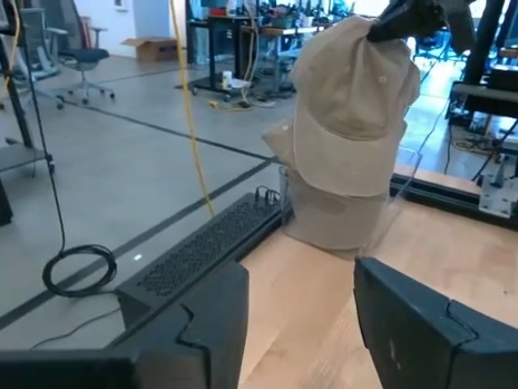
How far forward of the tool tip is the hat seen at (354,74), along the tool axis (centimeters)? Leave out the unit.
37.2

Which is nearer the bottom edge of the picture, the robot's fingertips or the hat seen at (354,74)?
the robot's fingertips

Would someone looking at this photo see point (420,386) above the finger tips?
no

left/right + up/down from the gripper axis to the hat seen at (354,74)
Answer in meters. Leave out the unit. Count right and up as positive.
[+0.099, +0.055]

